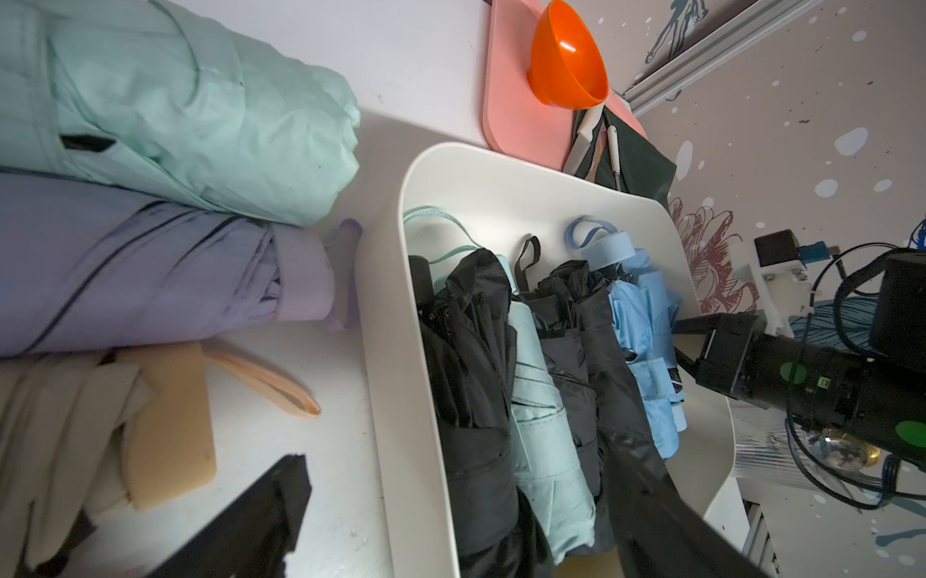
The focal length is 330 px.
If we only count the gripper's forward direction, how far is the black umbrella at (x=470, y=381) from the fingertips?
roughly 0.045 meters
